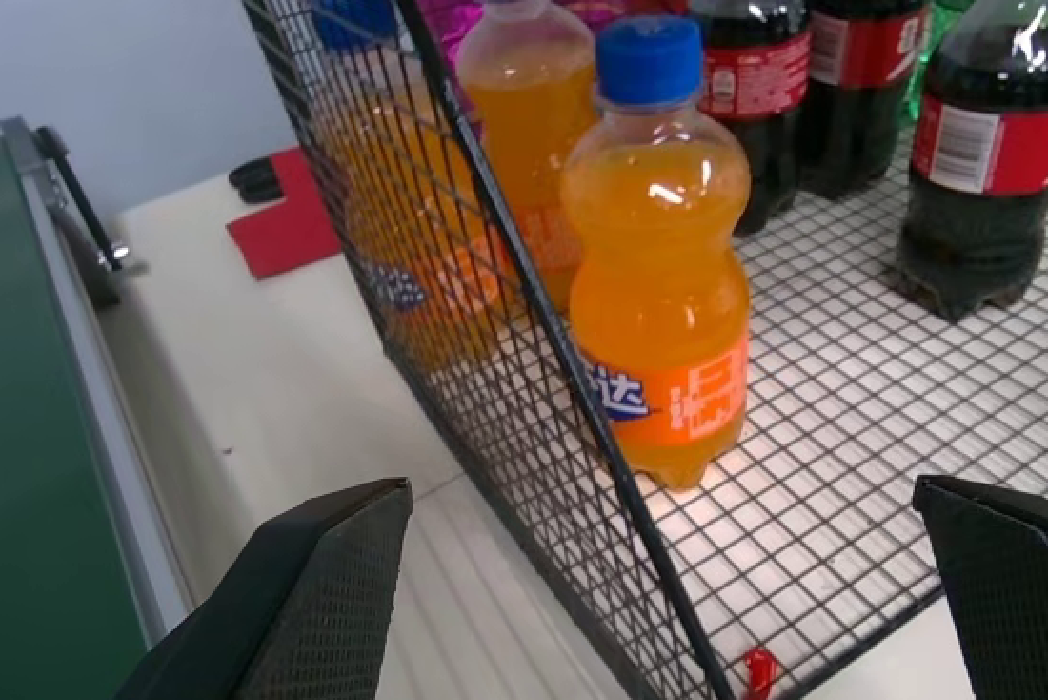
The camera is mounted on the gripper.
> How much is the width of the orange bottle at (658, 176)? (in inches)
1.8 inches
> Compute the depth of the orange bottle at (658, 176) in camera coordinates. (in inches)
8.0 inches
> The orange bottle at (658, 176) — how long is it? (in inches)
5.9 inches
